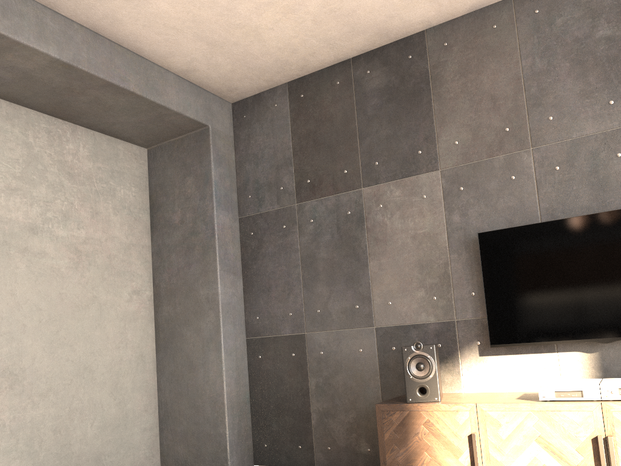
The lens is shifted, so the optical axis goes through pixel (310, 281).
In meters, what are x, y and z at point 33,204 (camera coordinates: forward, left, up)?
(3.77, 1.95, 0.55)

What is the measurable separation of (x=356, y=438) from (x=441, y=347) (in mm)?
927

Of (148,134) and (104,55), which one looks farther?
(148,134)

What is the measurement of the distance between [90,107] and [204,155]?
0.91m

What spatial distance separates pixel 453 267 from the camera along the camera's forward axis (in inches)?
139

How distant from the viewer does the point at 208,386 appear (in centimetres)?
422

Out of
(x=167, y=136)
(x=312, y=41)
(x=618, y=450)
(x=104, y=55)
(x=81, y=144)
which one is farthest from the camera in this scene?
(x=167, y=136)

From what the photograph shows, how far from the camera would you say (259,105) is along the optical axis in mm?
4486

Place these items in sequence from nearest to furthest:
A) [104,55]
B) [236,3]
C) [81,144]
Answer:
[236,3], [104,55], [81,144]

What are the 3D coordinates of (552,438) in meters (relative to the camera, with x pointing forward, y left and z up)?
(2.70, -1.22, -0.79)

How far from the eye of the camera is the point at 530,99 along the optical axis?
335 centimetres

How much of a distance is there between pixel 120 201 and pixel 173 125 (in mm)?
766

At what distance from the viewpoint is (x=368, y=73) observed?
396 centimetres

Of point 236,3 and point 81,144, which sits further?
point 81,144

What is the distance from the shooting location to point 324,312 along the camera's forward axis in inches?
159

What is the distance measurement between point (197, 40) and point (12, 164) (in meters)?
1.53

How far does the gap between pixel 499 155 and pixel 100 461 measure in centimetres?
354

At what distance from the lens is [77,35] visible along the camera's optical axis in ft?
11.0

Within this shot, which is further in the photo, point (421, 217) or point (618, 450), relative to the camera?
point (421, 217)

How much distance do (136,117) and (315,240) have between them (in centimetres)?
166

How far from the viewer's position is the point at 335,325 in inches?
157

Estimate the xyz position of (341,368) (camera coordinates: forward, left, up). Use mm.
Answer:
(3941, -225, -632)

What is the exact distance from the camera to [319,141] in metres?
4.15
